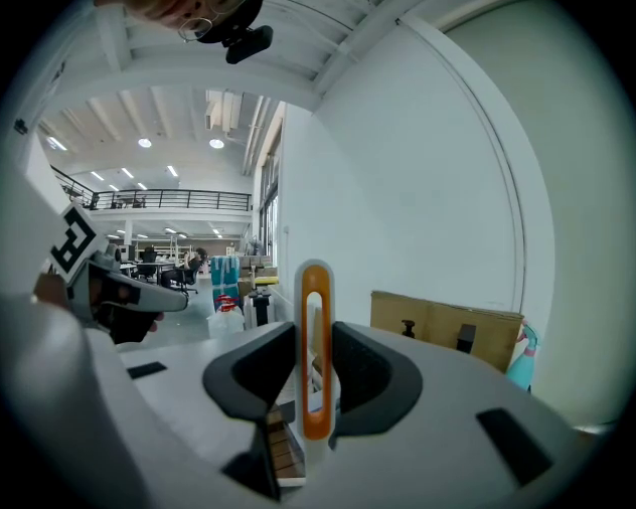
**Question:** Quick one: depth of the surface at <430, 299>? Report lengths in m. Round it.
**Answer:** 0.48 metres

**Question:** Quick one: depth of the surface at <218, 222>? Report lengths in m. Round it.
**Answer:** 4.89 metres

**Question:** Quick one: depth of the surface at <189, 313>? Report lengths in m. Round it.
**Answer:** 1.80 metres

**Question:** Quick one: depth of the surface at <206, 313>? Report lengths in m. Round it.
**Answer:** 1.89 metres

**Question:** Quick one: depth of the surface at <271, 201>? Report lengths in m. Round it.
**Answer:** 3.68 metres

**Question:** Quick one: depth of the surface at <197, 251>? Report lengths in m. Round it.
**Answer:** 2.72 metres

